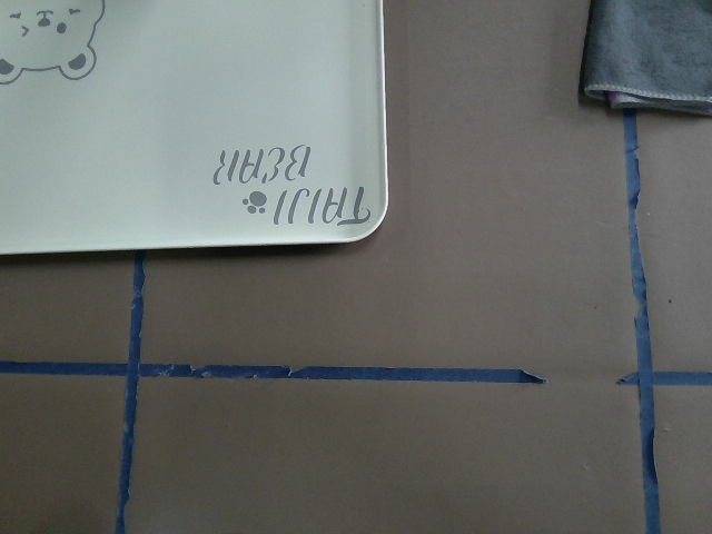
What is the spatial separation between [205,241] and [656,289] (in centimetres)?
35.6

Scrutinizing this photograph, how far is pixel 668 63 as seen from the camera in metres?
0.406

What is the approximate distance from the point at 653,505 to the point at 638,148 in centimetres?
27.0

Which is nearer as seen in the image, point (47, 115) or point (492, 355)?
point (492, 355)

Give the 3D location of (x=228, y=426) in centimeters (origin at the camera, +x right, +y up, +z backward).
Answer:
(-10.0, -12.6, -40.1)

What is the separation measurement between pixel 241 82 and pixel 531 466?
1.265 feet

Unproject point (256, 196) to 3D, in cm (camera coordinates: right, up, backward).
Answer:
(-8.4, 5.7, -42.6)

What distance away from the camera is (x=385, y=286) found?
0.408 metres

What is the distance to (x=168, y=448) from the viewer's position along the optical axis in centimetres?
40.2

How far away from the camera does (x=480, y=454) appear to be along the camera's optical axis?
0.384m

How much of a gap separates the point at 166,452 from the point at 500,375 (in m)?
0.265

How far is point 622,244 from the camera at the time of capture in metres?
0.399

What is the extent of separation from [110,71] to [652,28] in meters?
0.456

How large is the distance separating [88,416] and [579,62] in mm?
491

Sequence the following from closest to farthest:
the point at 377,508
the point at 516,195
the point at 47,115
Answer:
the point at 377,508 → the point at 516,195 → the point at 47,115

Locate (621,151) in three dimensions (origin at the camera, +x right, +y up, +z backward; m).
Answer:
(0.210, 0.090, -0.409)

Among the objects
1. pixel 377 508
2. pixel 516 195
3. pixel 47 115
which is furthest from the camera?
pixel 47 115

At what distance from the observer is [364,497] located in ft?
1.265

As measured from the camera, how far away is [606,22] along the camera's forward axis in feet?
1.340

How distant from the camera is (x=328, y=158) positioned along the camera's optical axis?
42.5cm

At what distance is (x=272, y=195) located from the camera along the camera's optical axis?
425 millimetres

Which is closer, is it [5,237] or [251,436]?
[251,436]
